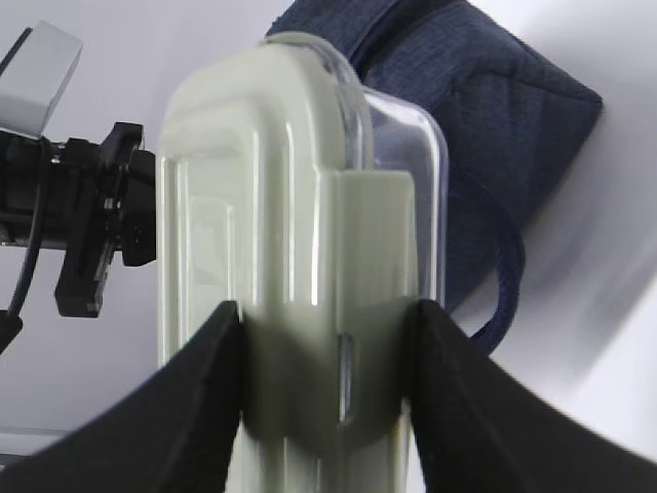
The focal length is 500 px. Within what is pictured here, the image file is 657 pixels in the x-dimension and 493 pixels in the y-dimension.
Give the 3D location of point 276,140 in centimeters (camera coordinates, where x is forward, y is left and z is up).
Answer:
(10.0, 1.1, 1.7)

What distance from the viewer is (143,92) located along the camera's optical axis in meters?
0.697

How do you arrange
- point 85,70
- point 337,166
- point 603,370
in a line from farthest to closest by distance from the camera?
point 85,70 > point 603,370 > point 337,166

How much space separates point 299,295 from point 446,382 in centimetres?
3.1

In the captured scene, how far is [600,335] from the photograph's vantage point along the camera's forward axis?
0.958 ft

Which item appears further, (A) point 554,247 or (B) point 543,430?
(A) point 554,247

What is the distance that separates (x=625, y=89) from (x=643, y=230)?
0.092 metres

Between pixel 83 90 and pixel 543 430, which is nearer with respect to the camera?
pixel 543 430

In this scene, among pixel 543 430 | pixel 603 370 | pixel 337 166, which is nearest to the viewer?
pixel 543 430

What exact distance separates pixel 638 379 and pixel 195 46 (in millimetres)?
644

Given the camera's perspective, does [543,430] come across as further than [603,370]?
No

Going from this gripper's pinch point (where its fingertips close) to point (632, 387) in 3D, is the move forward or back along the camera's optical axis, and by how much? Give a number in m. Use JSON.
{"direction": "forward", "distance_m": 0.149}

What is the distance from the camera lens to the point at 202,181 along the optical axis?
13.1 cm

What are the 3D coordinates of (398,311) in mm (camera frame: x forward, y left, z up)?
(102, -14, -17)

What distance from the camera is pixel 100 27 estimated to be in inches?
25.86

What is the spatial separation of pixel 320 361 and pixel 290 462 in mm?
24

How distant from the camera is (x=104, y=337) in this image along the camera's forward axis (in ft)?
2.714

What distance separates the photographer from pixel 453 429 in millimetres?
81

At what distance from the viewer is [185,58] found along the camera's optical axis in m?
0.699

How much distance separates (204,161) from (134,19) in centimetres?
63.6

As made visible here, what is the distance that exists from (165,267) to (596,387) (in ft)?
0.834

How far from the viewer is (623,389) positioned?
27.4 centimetres

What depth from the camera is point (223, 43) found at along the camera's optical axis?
70.8 centimetres

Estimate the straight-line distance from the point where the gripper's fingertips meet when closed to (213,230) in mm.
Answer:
38

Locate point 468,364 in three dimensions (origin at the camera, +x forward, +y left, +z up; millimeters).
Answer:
(88, -24, -24)

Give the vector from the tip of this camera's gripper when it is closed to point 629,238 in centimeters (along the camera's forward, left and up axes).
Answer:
(16.8, -17.1, 1.9)

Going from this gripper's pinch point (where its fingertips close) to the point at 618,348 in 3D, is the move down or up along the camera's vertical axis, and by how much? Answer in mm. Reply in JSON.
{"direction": "down", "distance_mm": 42}
